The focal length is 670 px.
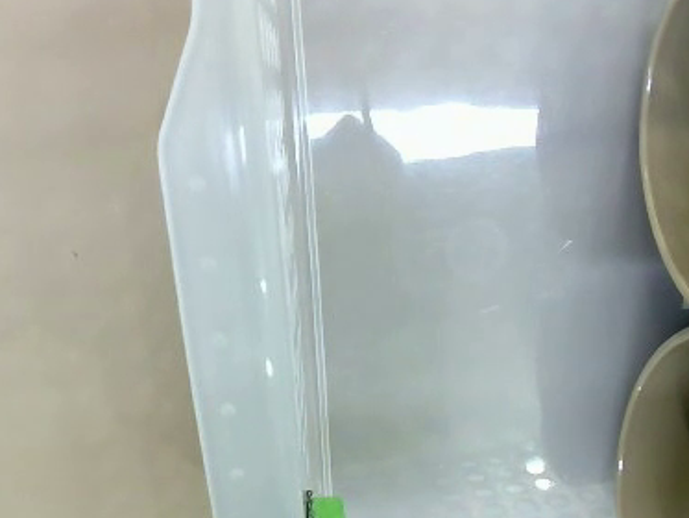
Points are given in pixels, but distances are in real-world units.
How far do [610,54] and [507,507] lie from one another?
13.7 centimetres

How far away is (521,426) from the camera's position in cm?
18.9

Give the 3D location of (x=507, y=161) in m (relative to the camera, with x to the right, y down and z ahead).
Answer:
(0.043, -0.026, 0.173)

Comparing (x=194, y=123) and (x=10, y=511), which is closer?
(x=194, y=123)

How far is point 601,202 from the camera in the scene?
0.182 meters

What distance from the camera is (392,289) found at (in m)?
0.175

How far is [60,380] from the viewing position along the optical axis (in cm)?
16.0

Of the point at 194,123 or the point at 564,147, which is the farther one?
the point at 564,147

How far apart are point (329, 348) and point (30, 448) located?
86 millimetres

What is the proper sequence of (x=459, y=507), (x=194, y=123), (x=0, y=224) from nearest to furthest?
(x=194, y=123)
(x=0, y=224)
(x=459, y=507)

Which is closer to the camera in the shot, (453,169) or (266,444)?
(266,444)

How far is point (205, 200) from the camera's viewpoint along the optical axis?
2.92 inches

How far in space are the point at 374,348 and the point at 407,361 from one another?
10 mm

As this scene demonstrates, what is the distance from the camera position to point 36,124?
14.5 cm

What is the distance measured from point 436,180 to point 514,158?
2.3 centimetres

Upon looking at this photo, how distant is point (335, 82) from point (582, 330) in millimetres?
101

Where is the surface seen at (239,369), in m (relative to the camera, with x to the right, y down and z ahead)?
(-0.013, 0.013, 0.079)

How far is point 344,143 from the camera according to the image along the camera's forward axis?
164 mm

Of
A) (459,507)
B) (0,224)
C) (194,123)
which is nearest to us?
(194,123)

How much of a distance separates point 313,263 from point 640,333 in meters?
0.106

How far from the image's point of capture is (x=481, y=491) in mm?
192

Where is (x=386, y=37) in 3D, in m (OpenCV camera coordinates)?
(0.011, -0.054, 0.159)

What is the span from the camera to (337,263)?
170 millimetres
